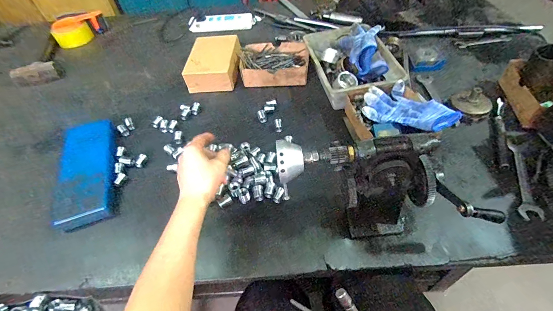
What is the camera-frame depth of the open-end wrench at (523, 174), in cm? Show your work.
Opposite edges: (510, 138), (539, 217)
True size across the line of sight: about 14.7 cm
Size in pixels = sqrt((539 - 510)^2 + (217 - 138)^2) = 84 px
Focal length: about 280 px
Depth = focal length * true size / size in pixels = 280 * 14.7 / 84 = 49.0 cm
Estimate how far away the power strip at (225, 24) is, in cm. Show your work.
Opposite edges: (188, 25), (254, 20)
True size across the line of sight: about 21.4 cm
Size in pixels = sqrt((254 - 188)^2 + (25 - 20)^2) = 66 px
Depth = focal length * true size / size in pixels = 280 * 21.4 / 66 = 90.8 cm
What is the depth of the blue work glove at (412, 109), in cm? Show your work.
Opposite edges: (363, 97), (462, 115)
True size across the line of sight: about 19.4 cm
Size in pixels = sqrt((462 - 363)^2 + (115 - 97)^2) = 101 px
Depth = focal length * true size / size in pixels = 280 * 19.4 / 101 = 53.8 cm
